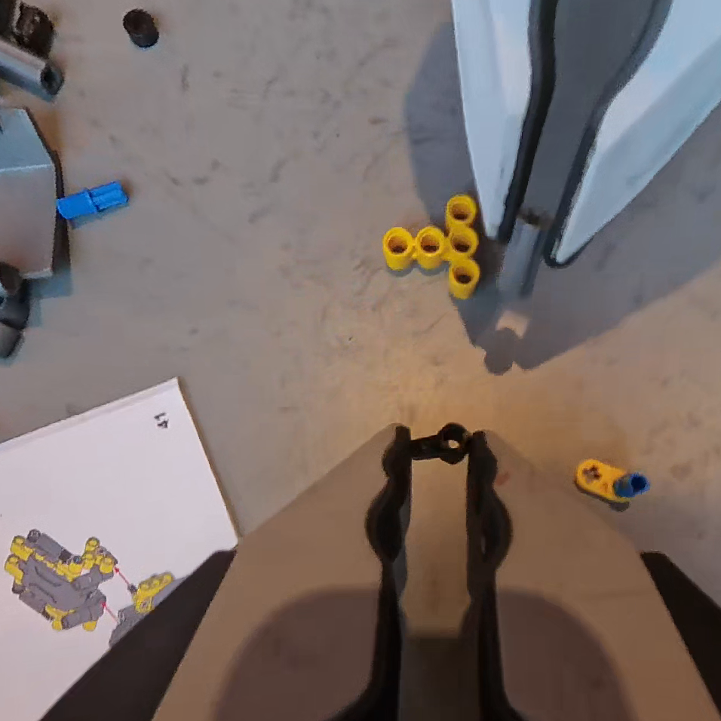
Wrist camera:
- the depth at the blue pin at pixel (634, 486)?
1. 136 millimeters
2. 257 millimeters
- 1. 136 millimeters
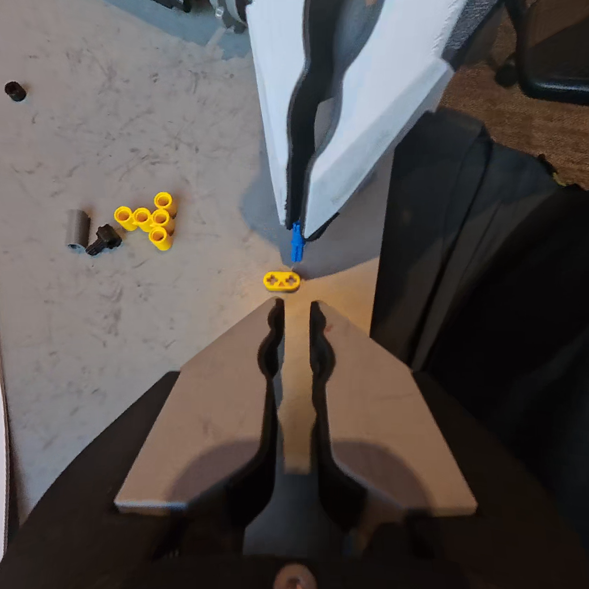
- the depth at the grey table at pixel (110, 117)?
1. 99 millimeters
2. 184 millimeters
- 2. 184 millimeters
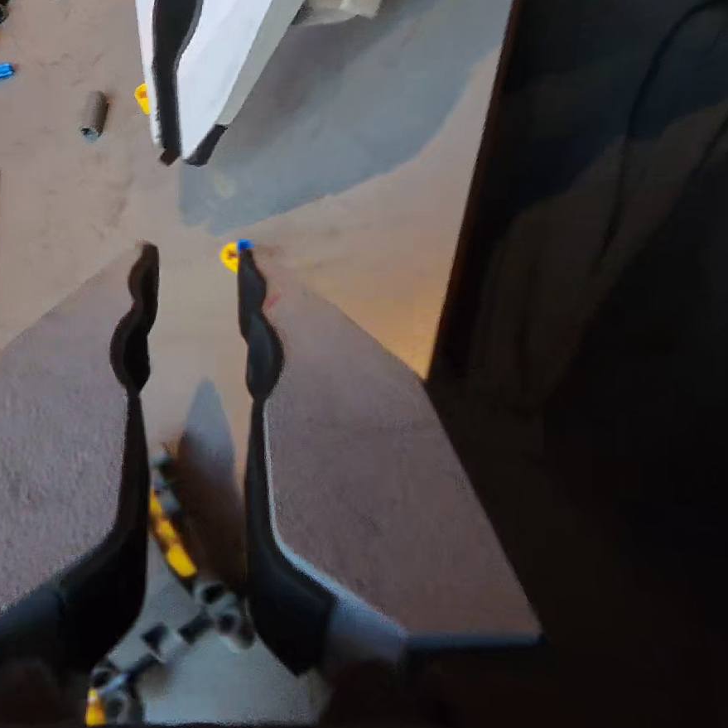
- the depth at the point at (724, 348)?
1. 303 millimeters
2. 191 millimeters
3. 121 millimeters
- 2. 191 millimeters
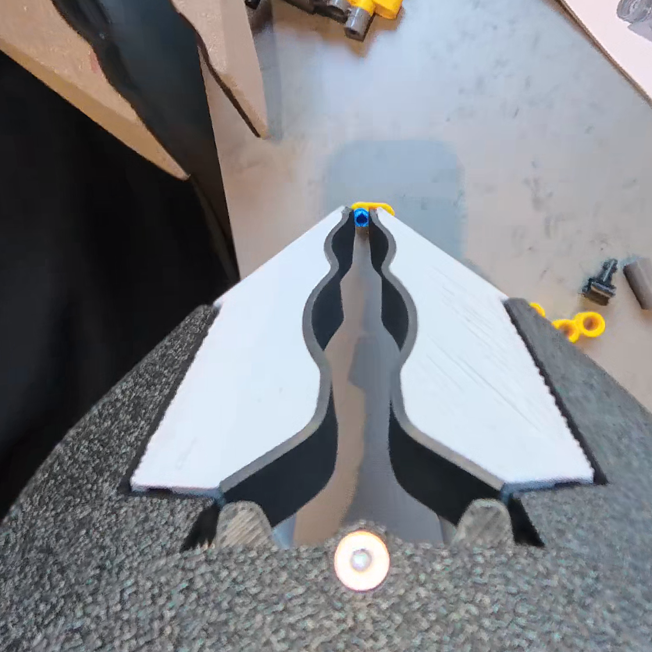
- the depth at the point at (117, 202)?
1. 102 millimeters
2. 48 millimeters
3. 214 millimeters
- 3. 214 millimeters
